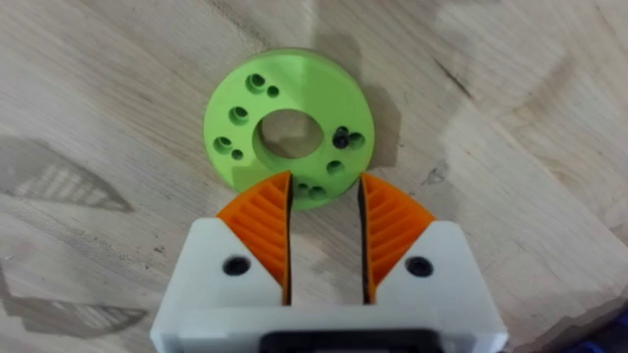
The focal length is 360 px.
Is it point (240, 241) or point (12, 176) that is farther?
point (12, 176)

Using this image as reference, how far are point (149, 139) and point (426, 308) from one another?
0.575 feet

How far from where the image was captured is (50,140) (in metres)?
0.207

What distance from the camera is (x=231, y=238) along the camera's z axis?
12.8cm

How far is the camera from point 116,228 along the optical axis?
0.784 feet

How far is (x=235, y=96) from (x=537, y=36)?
149mm

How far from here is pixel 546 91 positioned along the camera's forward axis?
0.616 feet

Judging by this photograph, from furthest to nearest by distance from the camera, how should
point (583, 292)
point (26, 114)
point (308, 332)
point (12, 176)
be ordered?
point (583, 292), point (12, 176), point (26, 114), point (308, 332)

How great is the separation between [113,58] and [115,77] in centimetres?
1.0

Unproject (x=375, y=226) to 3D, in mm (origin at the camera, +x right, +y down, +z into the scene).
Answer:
(23, 22, 142)

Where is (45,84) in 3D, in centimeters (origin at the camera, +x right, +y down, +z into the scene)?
(-14.6, -4.6, 19.1)

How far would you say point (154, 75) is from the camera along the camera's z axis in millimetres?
188

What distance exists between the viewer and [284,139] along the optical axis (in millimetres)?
203

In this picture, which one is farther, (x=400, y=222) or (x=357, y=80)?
(x=357, y=80)

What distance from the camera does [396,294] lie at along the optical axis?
0.109 metres

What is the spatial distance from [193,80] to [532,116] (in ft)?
0.599

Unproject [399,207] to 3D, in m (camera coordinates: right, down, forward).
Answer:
(0.034, 0.015, 0.151)

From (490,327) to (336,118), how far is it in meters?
0.112

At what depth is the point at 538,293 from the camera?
0.261m

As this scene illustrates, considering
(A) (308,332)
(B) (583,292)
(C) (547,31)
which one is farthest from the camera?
(B) (583,292)

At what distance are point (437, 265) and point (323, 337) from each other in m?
0.044

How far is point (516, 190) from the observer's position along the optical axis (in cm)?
21.8

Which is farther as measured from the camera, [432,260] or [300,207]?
[300,207]
